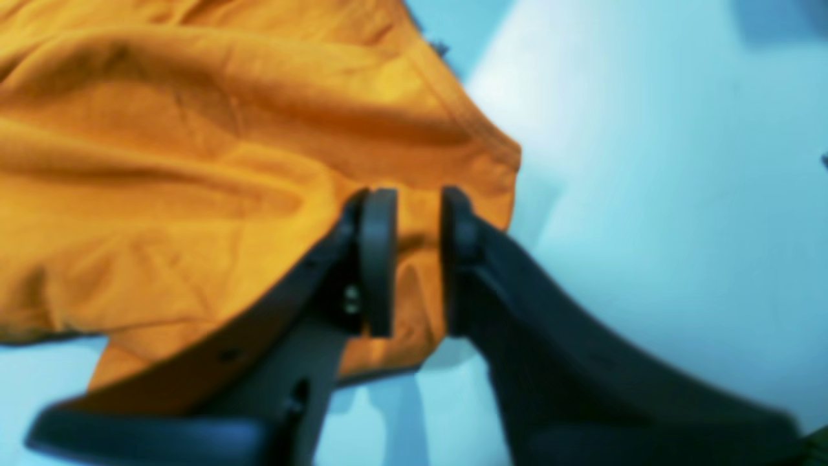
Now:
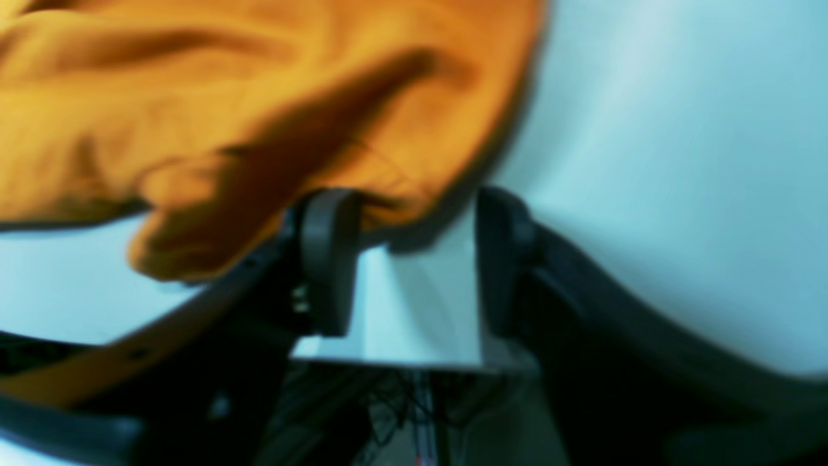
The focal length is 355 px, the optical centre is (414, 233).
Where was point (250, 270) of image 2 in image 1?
on the gripper
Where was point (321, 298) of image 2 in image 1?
on the gripper
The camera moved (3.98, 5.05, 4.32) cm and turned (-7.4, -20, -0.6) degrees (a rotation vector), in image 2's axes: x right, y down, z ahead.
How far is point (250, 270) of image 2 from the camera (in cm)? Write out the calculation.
Same point in image 1: it moves with the camera, so can't triangulate
Estimated depth ≈ 7.8 cm
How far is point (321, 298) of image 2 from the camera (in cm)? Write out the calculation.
Same point in image 1: it moves with the camera, so can't triangulate
Estimated depth ≈ 8.8 cm
